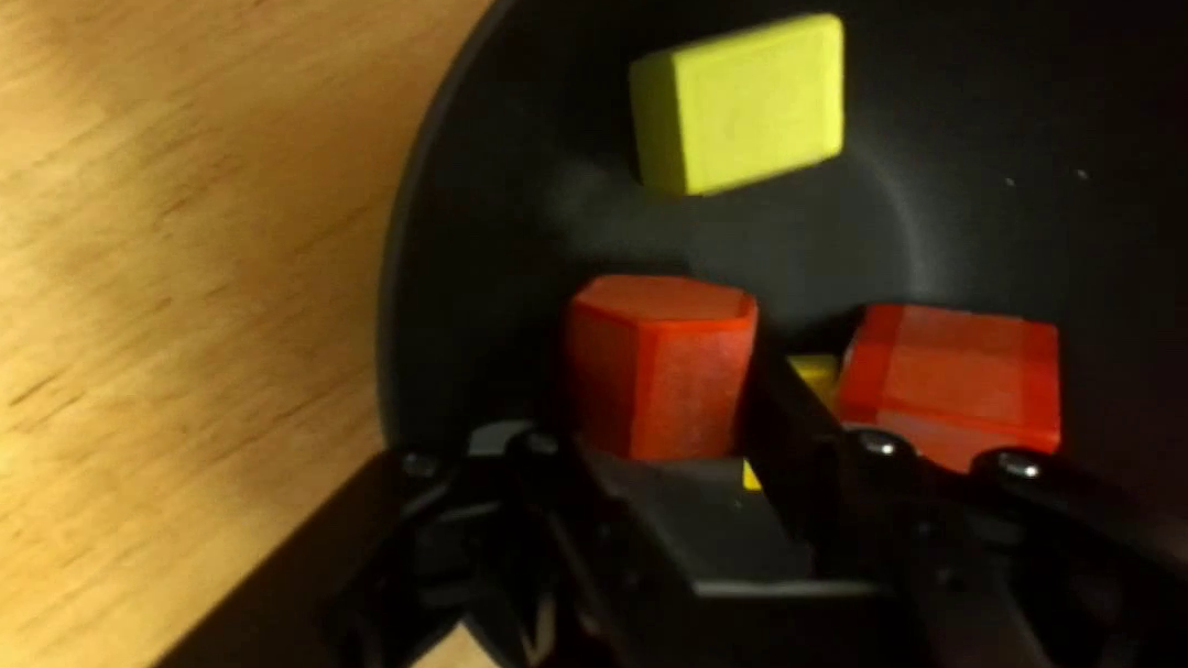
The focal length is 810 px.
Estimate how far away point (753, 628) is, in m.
0.088
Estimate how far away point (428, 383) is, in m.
0.153
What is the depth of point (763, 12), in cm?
16.6
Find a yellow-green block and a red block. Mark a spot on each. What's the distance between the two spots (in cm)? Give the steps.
Yellow-green block: pixel (736, 92), depth ≈ 15.1 cm
Red block: pixel (662, 329), depth ≈ 14.6 cm
Offset in the image plane ≈ 4.7 cm
Depth offset = 15.1 - 14.6 = 0.5 cm
Distance = √(offset in the image plane² + depth offset²) = √(4.7² + 0.5²) = 4.7 cm
